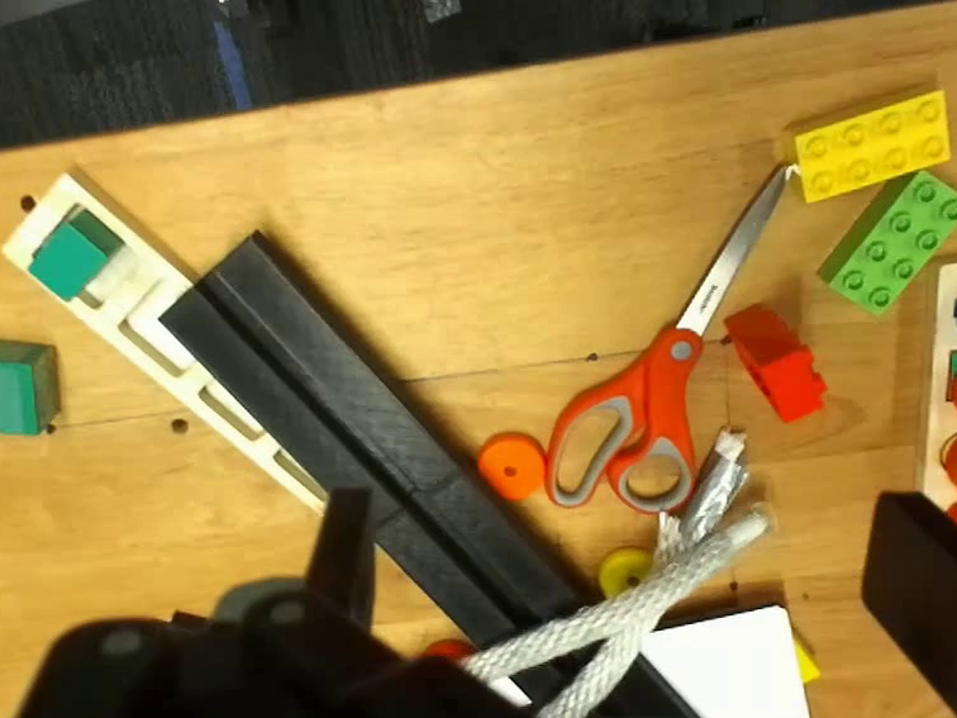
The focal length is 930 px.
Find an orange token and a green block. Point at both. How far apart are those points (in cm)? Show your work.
Orange token: pixel (512, 465), depth ≈ 49.2 cm
Green block: pixel (4, 388), depth ≈ 45.7 cm
Gap in the image plane ≈ 25.5 cm
Depth gap = 49.2 - 45.7 = 3.5 cm
Distance = √(gap in the image plane² + depth gap²) = √(25.5² + 3.5²) = 25.7 cm
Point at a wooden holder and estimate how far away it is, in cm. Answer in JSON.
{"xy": [941, 419], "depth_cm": 47.5}
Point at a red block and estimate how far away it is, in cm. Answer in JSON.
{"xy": [776, 360], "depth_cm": 41.1}
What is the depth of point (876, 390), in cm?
48.0
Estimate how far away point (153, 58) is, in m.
1.286
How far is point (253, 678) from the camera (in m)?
0.110
